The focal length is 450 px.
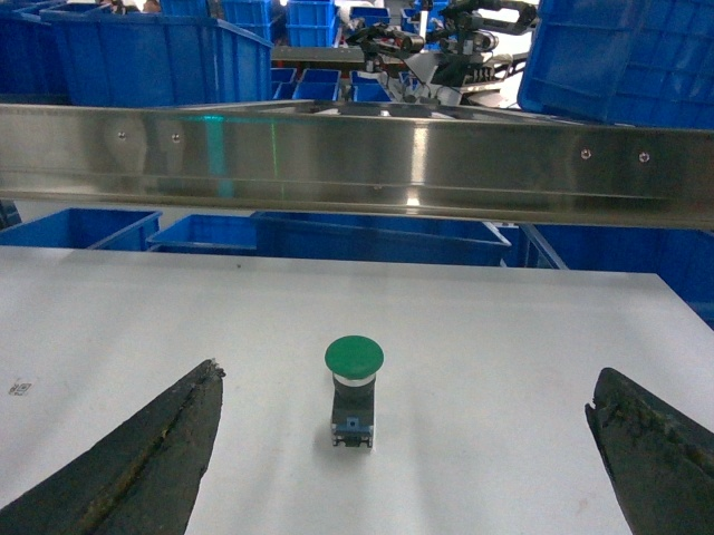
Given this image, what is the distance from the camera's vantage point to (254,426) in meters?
0.33

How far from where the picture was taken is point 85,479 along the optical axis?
0.07m

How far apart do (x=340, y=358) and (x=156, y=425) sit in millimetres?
216

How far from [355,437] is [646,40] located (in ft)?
1.68

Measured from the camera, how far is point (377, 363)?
285mm

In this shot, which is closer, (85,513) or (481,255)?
(85,513)

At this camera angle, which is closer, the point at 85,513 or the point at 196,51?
the point at 85,513

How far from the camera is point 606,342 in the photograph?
424mm

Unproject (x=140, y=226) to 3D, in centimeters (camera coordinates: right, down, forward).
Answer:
(-67.1, -15.2, 134.0)

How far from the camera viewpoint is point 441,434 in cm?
32.5

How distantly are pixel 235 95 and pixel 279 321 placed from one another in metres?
0.73

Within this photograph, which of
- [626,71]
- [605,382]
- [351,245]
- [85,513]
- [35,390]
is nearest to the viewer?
[85,513]

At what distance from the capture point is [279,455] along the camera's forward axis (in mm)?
306

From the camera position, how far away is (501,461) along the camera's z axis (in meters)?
0.31

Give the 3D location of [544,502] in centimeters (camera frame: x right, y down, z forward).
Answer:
(11.4, 14.3, 28.3)

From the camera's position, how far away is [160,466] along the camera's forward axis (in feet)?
0.24

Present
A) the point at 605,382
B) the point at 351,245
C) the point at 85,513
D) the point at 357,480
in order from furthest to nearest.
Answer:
the point at 351,245, the point at 357,480, the point at 605,382, the point at 85,513

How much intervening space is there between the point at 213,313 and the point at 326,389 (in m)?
0.15

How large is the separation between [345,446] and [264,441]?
0.06m

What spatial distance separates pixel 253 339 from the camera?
41.1 cm

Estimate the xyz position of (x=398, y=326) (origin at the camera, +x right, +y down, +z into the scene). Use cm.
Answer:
(3.3, 4.7, 43.5)

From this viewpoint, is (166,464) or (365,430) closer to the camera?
(166,464)

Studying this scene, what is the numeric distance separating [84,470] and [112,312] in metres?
0.43
